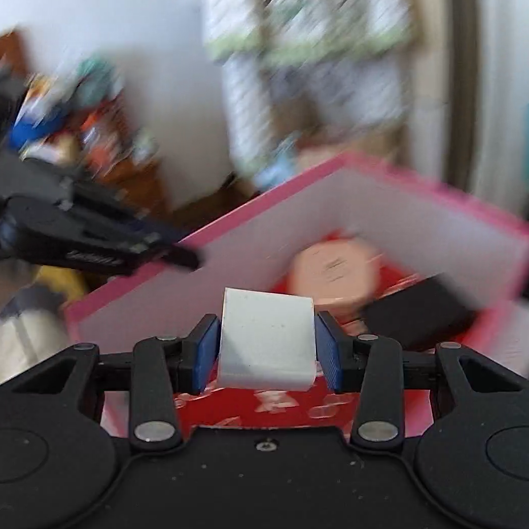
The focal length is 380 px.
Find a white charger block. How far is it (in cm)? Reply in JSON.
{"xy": [269, 330], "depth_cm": 13.5}
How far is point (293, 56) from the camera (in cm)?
86.9
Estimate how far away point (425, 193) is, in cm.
30.4
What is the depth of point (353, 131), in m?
1.176
